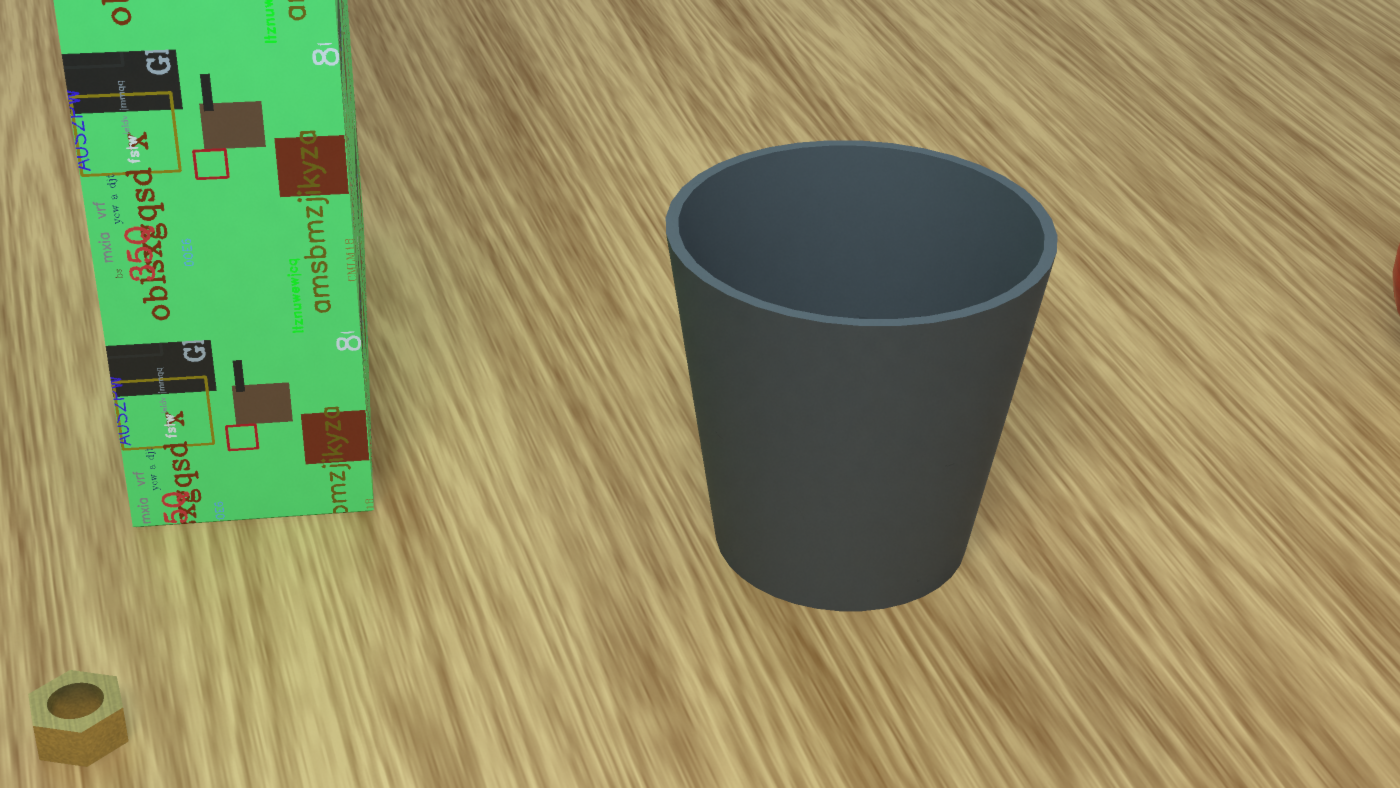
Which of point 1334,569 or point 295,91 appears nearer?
point 295,91

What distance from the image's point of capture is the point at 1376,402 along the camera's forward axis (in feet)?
2.005

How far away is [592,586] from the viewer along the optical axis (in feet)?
1.750

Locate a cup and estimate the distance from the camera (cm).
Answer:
[853,404], 48.3 cm

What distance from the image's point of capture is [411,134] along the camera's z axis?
74.4 cm

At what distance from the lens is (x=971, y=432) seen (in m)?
0.501

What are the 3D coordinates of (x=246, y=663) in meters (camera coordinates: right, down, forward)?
(-0.106, 0.063, 0.506)

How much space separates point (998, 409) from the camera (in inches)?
19.91

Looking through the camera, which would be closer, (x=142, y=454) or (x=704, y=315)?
(x=704, y=315)

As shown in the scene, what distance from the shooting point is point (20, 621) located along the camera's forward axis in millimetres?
518

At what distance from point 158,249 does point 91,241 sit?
0.015 metres

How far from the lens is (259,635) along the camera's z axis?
51.5 cm

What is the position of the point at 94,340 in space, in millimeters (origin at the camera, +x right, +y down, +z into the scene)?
(-175, -15, 626)

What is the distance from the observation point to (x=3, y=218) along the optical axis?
68.8cm

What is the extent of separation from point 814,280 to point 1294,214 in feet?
0.739

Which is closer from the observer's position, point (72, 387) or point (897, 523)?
point (897, 523)

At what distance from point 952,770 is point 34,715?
0.202 metres

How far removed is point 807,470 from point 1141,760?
99 millimetres
